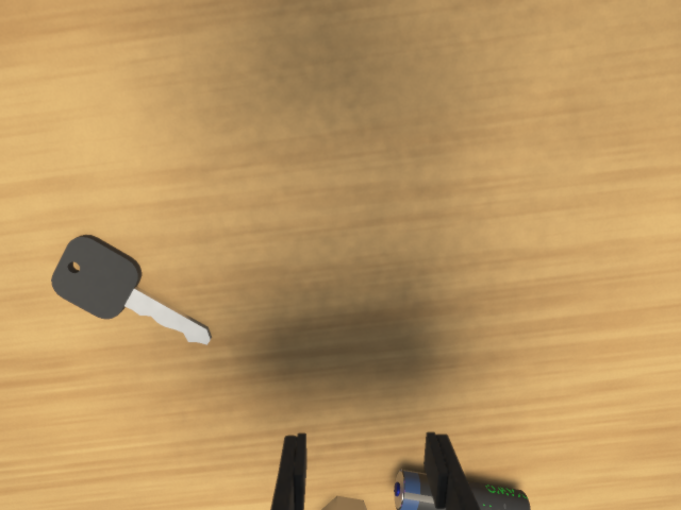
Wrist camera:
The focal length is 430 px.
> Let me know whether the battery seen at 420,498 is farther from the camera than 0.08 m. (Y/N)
Y.
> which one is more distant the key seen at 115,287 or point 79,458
Point 79,458.
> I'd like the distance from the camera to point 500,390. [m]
0.161 m.
